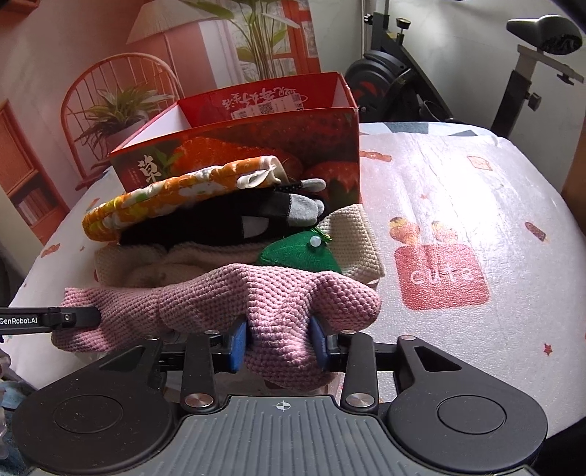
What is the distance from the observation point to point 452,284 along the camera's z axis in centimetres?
22.7

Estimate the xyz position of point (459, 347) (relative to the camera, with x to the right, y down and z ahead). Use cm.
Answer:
(15.1, 7.7, 18.5)

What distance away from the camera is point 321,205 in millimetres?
239

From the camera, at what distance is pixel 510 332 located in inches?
6.93

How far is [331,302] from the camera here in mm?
135

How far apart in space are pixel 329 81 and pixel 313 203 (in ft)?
0.972

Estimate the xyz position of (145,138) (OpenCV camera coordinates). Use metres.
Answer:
(-0.208, -0.180, 0.357)

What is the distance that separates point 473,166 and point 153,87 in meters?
0.866

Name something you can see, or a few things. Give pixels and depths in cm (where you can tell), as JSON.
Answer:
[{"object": "black glove", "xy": [220, 223], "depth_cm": 23.4}, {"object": "exercise bike", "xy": [511, 97]}]

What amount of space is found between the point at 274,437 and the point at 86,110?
3.131 feet

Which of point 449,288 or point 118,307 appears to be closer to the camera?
point 118,307

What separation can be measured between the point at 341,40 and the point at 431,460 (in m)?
1.531

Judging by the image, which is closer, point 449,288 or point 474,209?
point 449,288

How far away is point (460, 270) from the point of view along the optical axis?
23.4 cm

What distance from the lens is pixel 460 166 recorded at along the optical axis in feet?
1.150

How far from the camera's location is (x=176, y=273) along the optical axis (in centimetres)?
24.1

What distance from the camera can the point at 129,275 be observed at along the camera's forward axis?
0.802ft

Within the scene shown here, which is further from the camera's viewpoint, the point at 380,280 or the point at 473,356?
the point at 380,280
